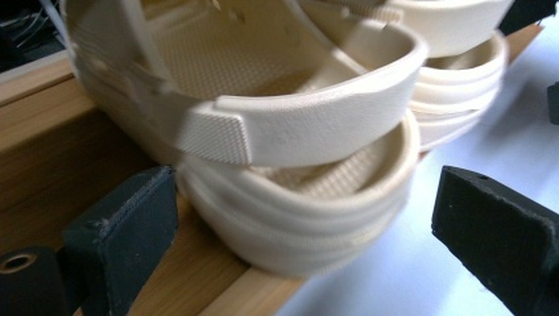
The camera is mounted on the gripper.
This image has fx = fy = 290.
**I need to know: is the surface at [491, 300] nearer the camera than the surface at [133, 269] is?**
No.

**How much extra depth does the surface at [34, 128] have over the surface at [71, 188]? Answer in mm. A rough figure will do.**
24

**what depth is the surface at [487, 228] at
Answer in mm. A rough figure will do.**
72

